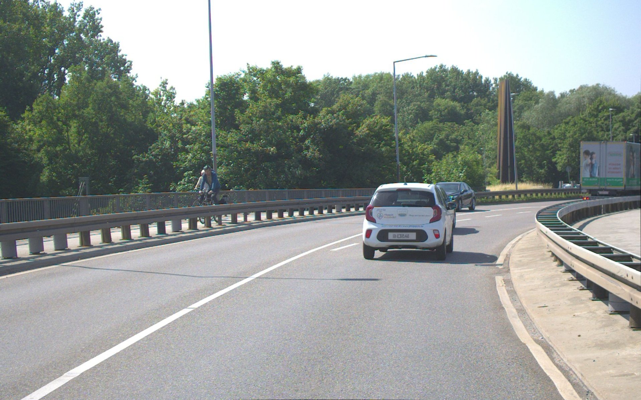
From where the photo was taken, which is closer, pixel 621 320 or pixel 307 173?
pixel 621 320

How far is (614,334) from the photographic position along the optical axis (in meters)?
10.5

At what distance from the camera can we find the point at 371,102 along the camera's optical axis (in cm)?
7106

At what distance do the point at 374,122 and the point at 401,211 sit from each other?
4631 cm

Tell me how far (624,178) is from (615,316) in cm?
5250

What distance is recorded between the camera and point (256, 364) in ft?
30.7

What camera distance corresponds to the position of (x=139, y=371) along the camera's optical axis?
29.2ft

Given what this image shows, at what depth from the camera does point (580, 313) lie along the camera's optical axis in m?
12.3

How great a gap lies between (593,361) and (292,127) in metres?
56.2

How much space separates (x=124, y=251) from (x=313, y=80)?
48.3 m

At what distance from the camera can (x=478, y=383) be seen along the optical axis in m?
8.72

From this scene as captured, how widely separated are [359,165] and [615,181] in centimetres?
1456

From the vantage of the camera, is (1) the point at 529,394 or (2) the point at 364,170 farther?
(2) the point at 364,170

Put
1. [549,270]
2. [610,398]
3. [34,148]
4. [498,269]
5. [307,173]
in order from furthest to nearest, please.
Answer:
[34,148] → [307,173] → [498,269] → [549,270] → [610,398]

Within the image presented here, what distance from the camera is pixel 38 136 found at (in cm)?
7794

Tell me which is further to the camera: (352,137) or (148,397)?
(352,137)

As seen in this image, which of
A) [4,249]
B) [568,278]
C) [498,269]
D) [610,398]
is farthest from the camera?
[4,249]

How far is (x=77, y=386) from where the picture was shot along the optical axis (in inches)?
324

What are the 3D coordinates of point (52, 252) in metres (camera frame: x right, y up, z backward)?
(-4.99, -1.06, -21.53)

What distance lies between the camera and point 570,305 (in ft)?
42.8

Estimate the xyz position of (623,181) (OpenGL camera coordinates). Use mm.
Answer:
(16598, 760, -62320)

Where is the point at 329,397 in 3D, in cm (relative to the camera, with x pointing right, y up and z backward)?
(8, -139, -795)

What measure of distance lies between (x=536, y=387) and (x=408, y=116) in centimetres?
5928
